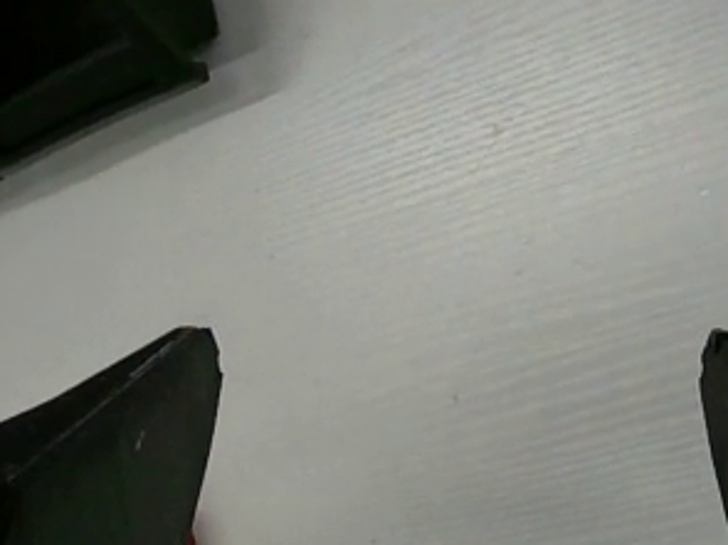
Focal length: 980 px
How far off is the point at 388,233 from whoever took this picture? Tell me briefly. Somewhere near 33.8cm.
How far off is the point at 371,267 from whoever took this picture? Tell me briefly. Somewhere near 34.3cm.
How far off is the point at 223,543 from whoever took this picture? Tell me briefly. Somewhere near 39.0cm.
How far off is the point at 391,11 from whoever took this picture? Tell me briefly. Somewhere near 33.2cm.
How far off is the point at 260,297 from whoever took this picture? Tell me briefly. Somewhere near 37.2cm.
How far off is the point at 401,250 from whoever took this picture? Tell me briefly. Somewhere near 33.5cm.
